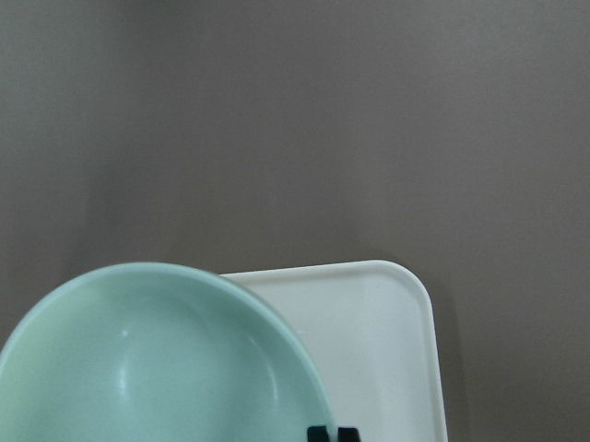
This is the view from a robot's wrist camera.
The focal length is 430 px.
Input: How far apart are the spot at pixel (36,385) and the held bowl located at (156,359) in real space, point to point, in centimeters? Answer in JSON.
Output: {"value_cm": 5.2}
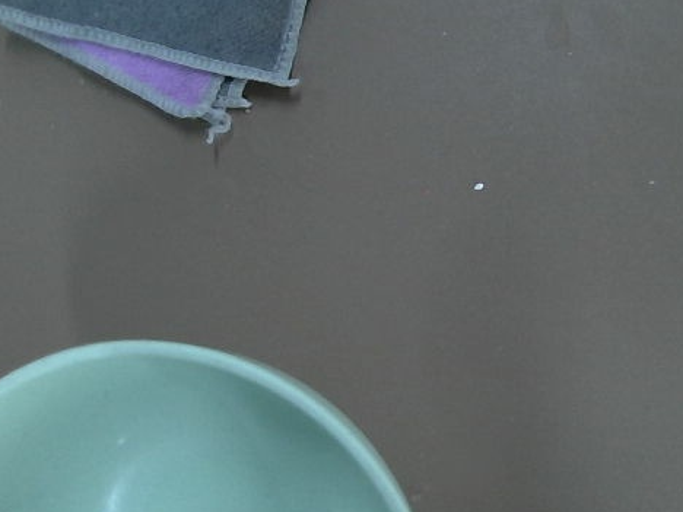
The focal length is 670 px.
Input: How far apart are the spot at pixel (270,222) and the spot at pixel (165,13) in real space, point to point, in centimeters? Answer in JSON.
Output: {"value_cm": 9.4}
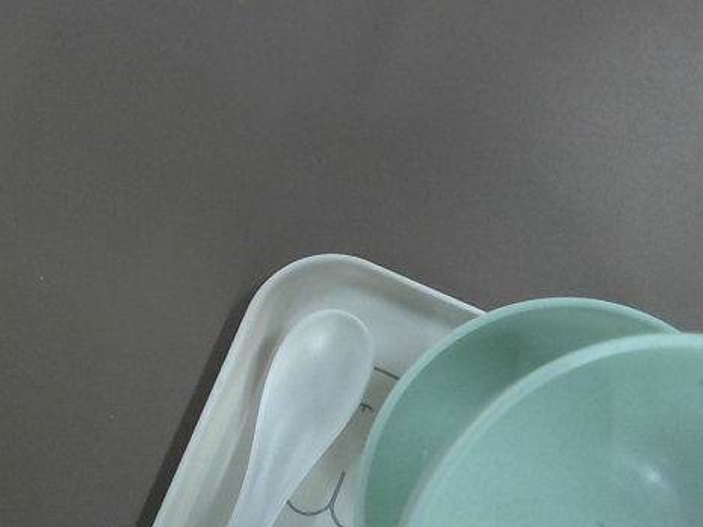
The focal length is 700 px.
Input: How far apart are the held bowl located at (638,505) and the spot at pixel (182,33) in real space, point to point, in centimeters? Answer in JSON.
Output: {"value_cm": 23.3}
